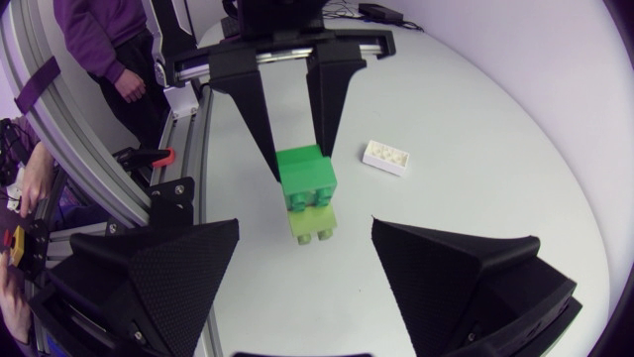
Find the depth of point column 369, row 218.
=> 27.4 centimetres
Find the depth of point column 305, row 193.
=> 13.5 centimetres
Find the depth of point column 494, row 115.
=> 41.5 centimetres
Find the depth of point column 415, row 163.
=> 32.9 centimetres
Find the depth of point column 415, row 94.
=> 45.1 centimetres
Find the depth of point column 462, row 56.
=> 65.7 centimetres
